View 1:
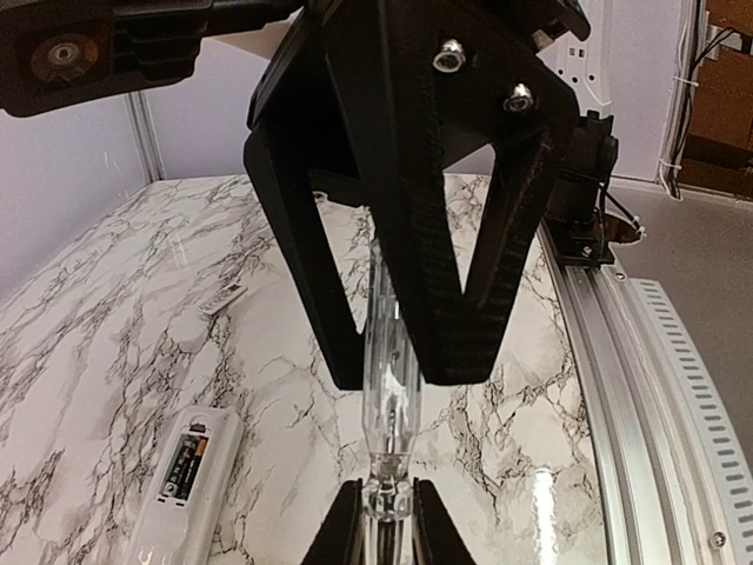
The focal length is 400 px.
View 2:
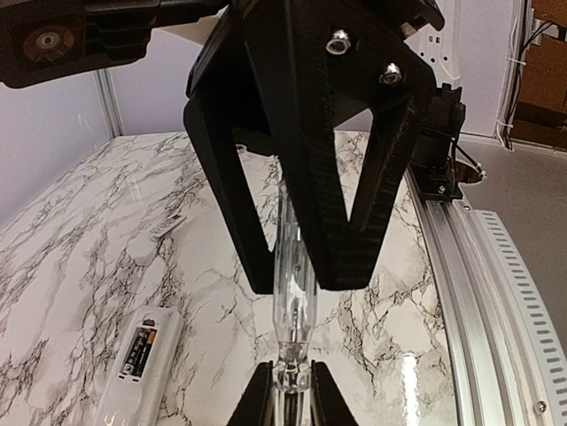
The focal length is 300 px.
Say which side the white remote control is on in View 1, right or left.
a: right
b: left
b

